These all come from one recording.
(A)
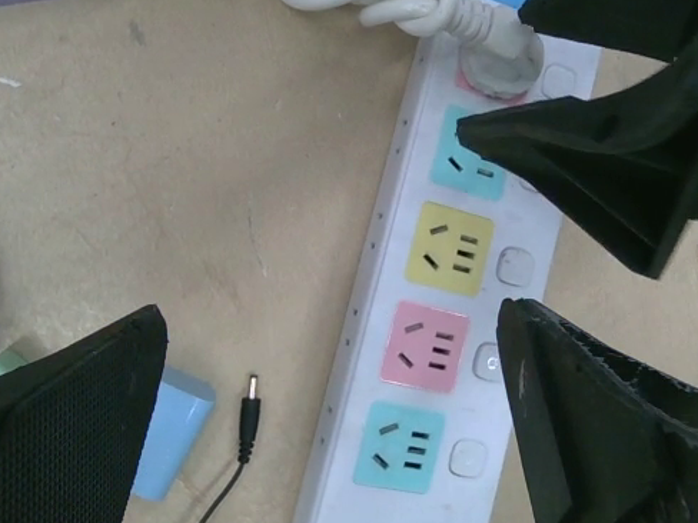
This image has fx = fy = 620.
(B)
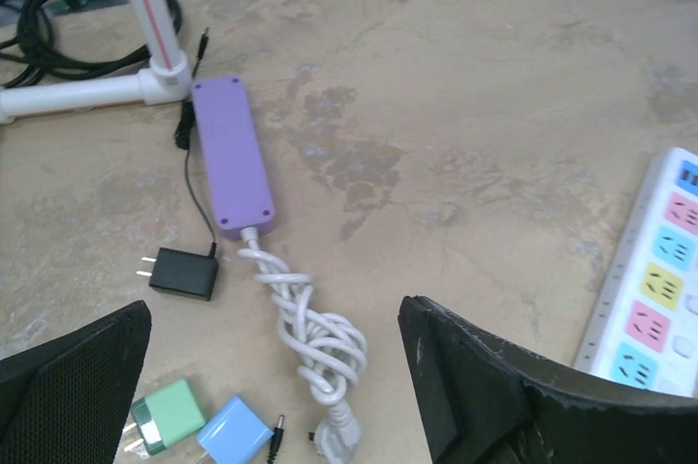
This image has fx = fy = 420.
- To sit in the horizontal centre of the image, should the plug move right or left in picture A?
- Left
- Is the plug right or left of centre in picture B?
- Left
